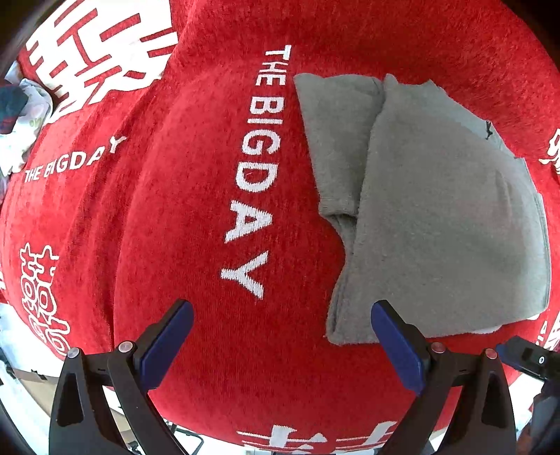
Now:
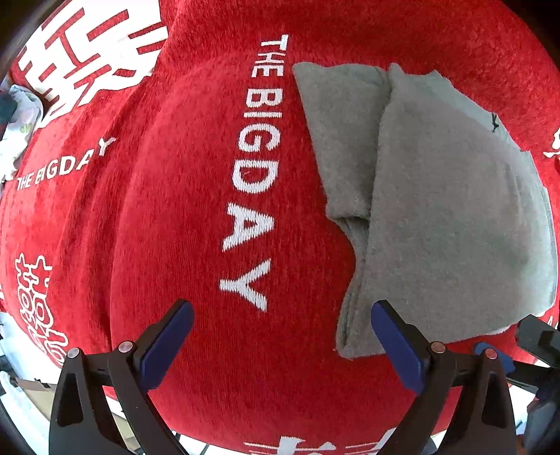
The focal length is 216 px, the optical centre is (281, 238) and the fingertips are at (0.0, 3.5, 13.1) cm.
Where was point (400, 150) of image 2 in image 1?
[390, 156]
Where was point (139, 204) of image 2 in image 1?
[147, 200]
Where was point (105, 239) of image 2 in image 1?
[113, 232]
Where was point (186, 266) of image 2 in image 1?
[190, 257]
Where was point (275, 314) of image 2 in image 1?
[271, 302]
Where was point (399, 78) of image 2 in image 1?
[393, 89]
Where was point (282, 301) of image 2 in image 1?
[278, 290]
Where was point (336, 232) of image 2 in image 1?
[328, 229]
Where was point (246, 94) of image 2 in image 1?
[251, 101]
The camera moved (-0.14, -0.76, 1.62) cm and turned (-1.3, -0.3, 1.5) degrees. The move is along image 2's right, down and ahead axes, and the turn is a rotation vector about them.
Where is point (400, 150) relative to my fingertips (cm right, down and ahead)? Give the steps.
Same point in image 1: (390, 156)
Lens distortion: too large to triangulate
Depth by eye ≈ 14.0 cm
Right of the camera ≈ 9.3 cm
Down from the camera ≈ -6.9 cm
Offset = (right, down, depth) − fingertips = (9.3, -6.9, 14.0) − (0.0, 3.5, 13.1) = (9.3, -10.4, 0.9) cm
Between the fingers? no
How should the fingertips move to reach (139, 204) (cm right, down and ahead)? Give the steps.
Same point in image 1: (147, 200)
Lens distortion: too large to triangulate
Depth by eye ≈ 16.5 cm
Right of the camera ≈ -13.0 cm
Down from the camera ≈ -3.1 cm
Offset = (right, down, depth) − fingertips = (-13.0, -3.1, 16.5) − (0.0, 3.5, 13.1) = (-13.0, -6.6, 3.4) cm
Between the fingers? no
